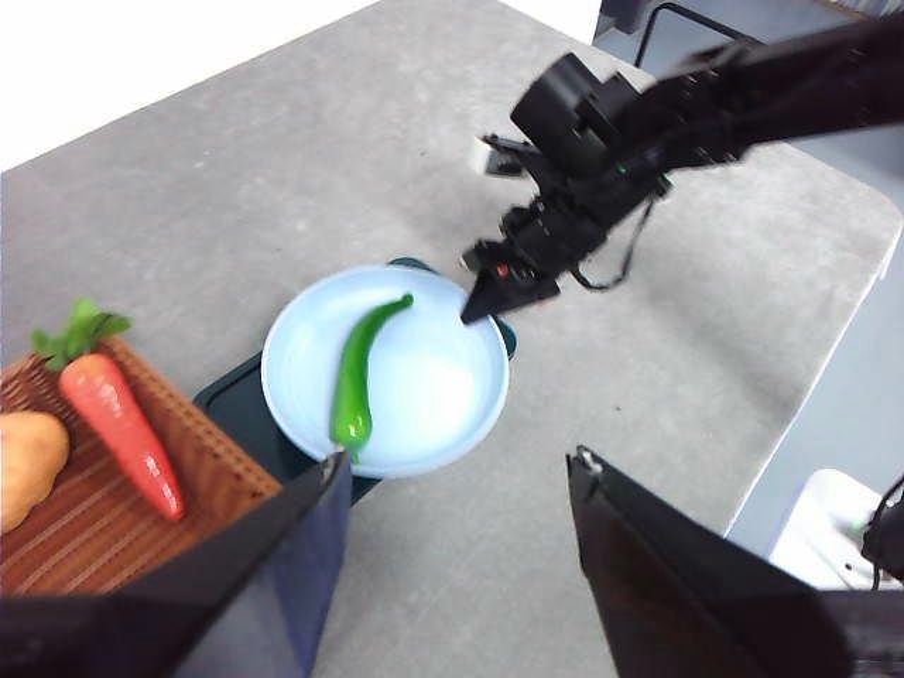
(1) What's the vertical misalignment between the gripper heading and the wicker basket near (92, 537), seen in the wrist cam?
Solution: down 22.3 cm
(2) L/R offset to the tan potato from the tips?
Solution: left 30.2 cm
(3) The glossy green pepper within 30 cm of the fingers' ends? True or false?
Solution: false
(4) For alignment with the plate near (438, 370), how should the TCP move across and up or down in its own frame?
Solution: left 2.0 cm, then down 14.3 cm
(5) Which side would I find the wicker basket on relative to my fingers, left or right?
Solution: left
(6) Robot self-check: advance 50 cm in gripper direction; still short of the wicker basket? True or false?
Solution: false
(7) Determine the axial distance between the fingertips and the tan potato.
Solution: 28.6 cm
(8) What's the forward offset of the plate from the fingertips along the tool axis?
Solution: 38.5 cm
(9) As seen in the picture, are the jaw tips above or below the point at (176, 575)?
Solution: above
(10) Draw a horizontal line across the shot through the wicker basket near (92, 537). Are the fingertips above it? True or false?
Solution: true
